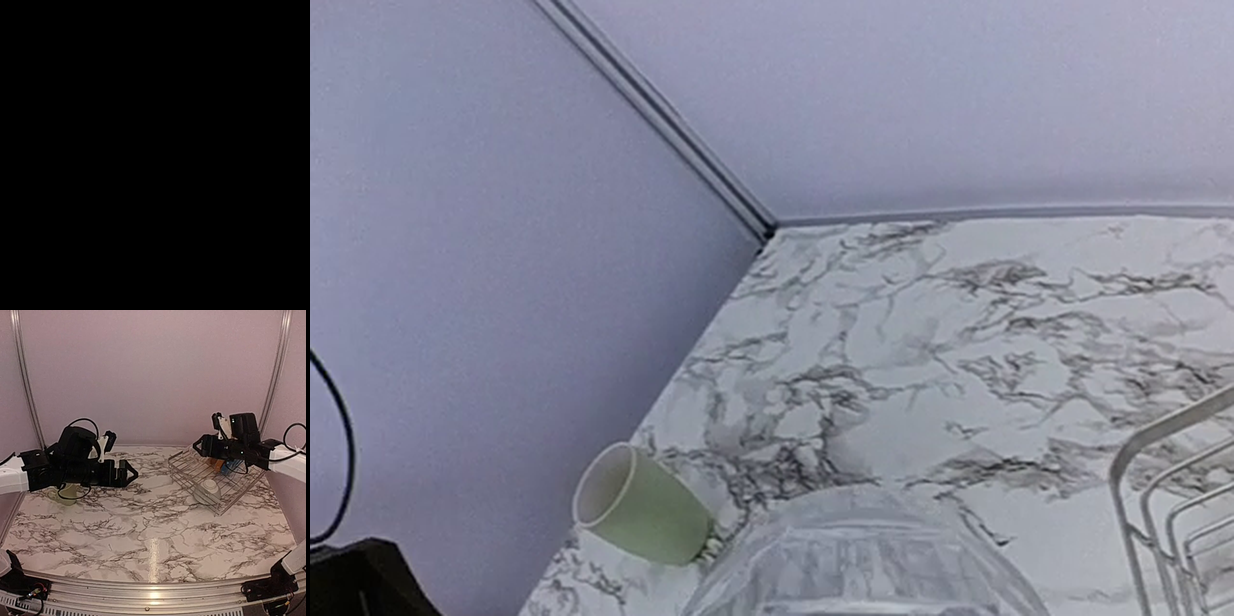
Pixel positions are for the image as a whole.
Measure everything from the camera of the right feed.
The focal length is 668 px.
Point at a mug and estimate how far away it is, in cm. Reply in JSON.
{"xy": [642, 508], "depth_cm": 50.5}
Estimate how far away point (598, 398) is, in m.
0.801
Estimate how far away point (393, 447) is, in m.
0.631
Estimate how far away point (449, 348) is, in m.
0.670
